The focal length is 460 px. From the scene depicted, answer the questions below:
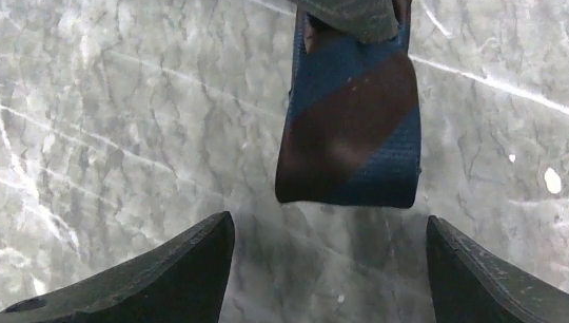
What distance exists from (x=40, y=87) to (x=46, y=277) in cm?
7.3

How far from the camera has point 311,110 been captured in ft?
0.432

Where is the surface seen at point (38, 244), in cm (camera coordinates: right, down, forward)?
(-8.8, 3.0, 17.7)

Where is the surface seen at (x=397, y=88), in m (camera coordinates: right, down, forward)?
(0.034, -0.022, 0.133)

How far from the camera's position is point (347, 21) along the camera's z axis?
0.146m

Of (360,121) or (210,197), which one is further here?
(210,197)

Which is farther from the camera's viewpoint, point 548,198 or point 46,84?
point 46,84

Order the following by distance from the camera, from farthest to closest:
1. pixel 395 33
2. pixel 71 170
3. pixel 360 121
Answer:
pixel 71 170, pixel 395 33, pixel 360 121

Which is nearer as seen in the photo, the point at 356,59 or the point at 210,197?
the point at 356,59

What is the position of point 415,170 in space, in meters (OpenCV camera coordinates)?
(0.037, 0.003, 0.124)

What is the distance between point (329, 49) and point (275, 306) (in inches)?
3.42

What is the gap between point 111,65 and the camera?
188mm

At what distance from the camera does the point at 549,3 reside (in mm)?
157

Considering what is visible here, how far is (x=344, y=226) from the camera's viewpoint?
15.5 centimetres

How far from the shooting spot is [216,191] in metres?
0.167

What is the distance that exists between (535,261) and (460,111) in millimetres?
57

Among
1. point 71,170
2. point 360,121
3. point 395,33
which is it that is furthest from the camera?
point 71,170

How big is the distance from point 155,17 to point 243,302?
4.55 inches

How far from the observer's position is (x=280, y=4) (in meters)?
0.179

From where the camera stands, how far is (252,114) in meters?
0.171

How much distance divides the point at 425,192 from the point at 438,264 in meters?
0.035

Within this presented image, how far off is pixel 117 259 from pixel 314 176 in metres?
0.085

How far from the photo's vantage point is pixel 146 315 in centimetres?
8.9
